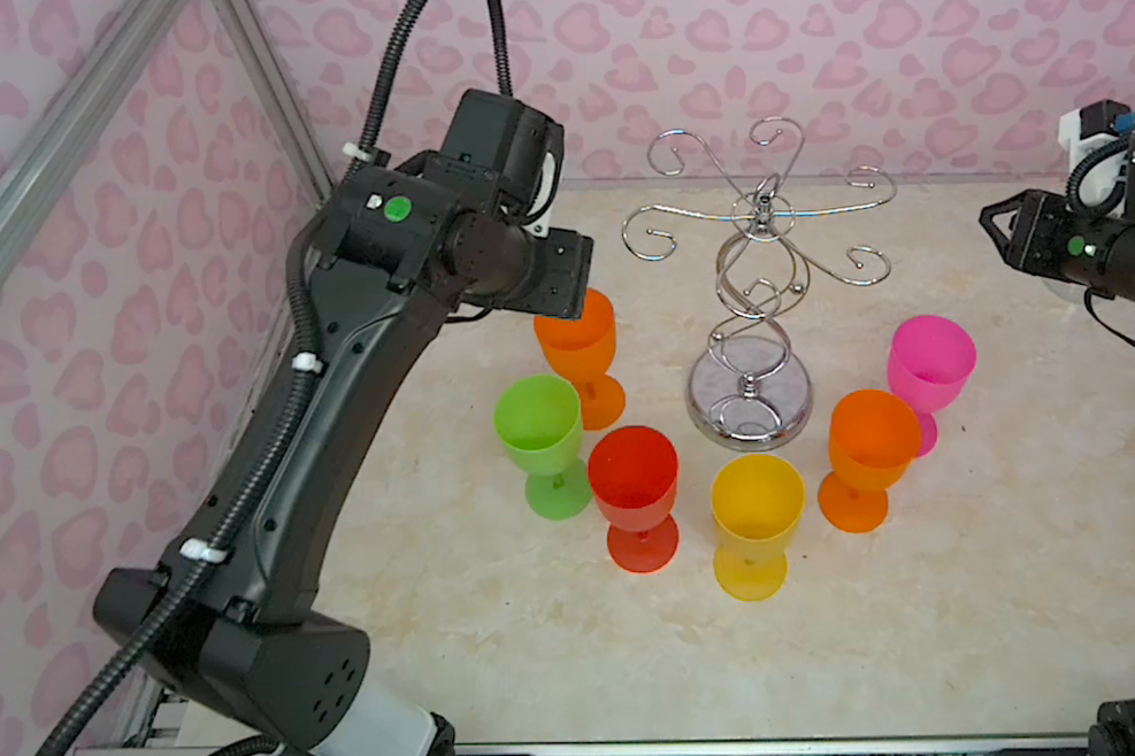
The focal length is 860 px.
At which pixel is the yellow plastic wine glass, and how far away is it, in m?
(758, 500), 0.814 m
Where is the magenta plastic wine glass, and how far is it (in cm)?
(930, 360), 89.7 cm
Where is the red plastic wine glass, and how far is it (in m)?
(639, 473), 0.795 m
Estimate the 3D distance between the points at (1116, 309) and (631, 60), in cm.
69.1
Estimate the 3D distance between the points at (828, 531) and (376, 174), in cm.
62.6
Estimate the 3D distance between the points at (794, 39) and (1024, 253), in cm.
50.8
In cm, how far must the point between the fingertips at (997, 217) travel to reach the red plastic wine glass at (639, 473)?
40.3
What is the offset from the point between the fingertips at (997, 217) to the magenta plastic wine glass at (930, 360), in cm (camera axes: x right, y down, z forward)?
-3.0, 14.4, 11.3
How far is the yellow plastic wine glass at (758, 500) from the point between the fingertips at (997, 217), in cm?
34.4
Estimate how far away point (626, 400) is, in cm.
100.7
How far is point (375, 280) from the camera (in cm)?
45.7
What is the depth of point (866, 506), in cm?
92.5
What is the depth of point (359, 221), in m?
0.473
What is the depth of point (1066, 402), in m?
1.012
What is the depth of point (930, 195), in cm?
122.5
